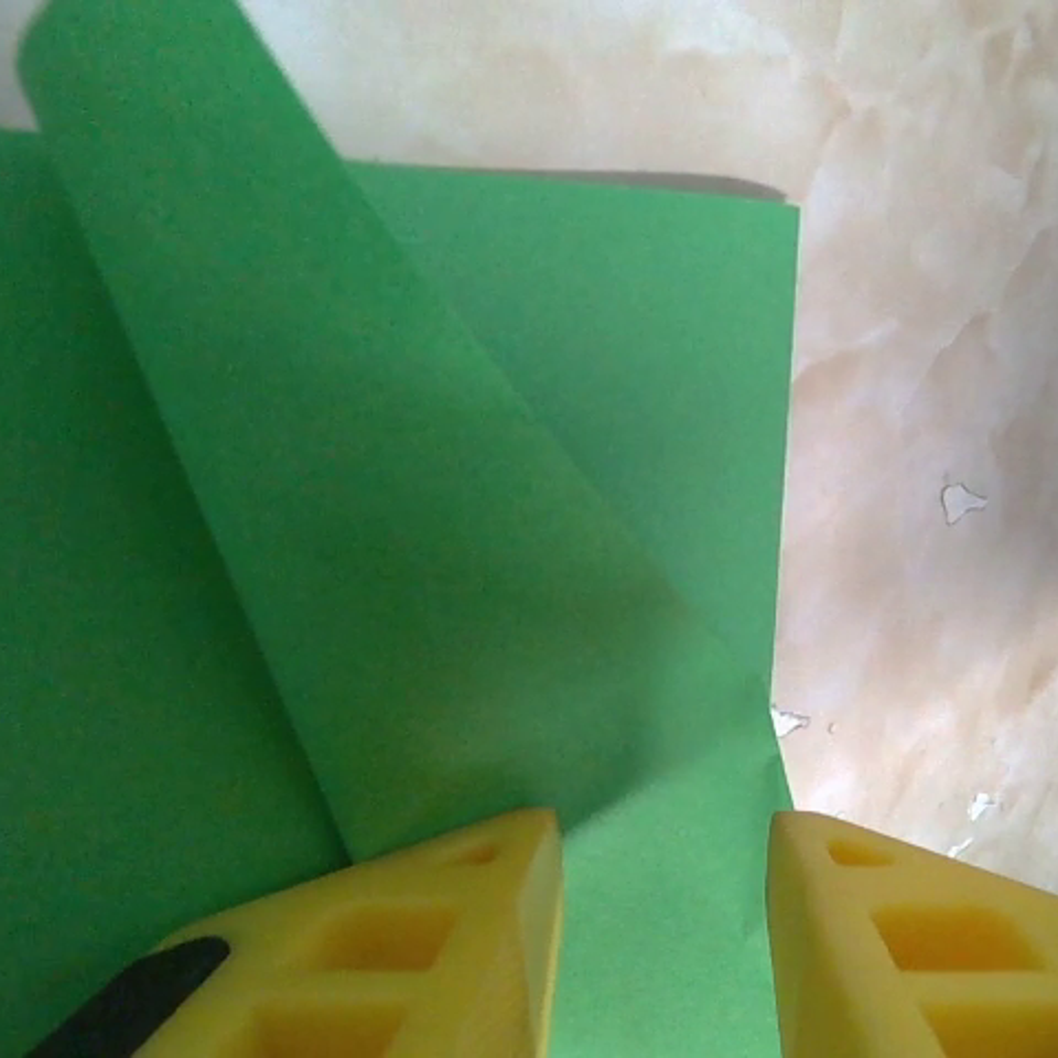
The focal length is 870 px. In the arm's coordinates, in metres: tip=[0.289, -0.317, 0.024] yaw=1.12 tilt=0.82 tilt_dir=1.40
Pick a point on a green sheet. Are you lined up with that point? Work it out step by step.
Green sheet: pixel (490, 519)
Going straight down, the gripper lands at: (630, 833)
Error right in the image: about -0.016 m
Error up in the image: about 0.039 m
Image right, in the arm's axes = (cos(yaw), sin(yaw)) = (cos(1.12), sin(1.12)) = (0.436, 0.900)
Image up, in the arm's axes = (-sin(yaw), cos(yaw)) = (-0.900, 0.436)
Move = error right * image right + error up * image up = -0.016 * (0.436, 0.900) + 0.039 * (-0.900, 0.436) = (-0.042, 0.003) m
Target = tip + move = (0.289, -0.317) + (-0.042, 0.003) = (0.247, -0.314) m
Distance to move = sqrt((-0.042)^2 + 0.003^2) = 0.042 m
Lined up (within 0.02 m)? 0.042 >= 0.02, so no
